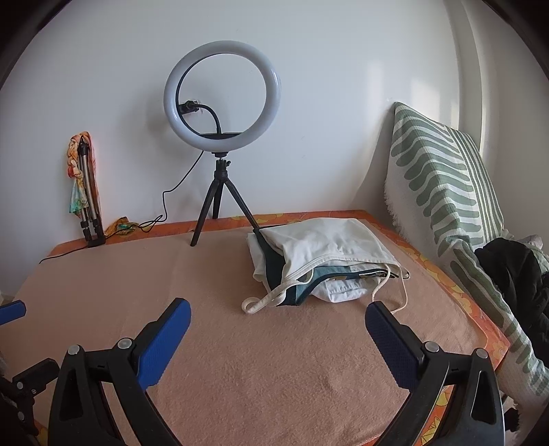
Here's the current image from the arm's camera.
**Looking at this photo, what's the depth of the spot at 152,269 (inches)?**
Roughly 15.2in.

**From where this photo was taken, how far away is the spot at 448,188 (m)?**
That's 0.466m.

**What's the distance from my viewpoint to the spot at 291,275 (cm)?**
I'd estimate 30.1cm.

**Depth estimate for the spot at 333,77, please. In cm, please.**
Around 48.3cm.

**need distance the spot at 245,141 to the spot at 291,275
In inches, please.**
Close to 11.5in.

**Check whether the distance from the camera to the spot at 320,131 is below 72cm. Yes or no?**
yes

